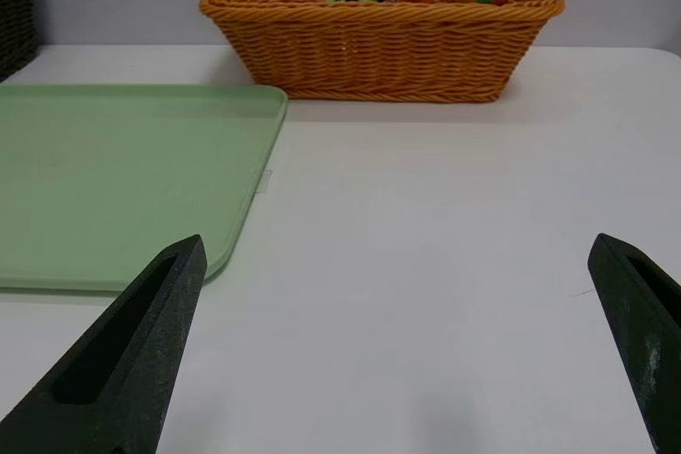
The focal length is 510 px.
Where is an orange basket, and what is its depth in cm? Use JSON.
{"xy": [398, 53], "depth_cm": 41.1}
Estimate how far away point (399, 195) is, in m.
0.336
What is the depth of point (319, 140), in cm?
39.9
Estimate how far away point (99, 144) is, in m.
0.394
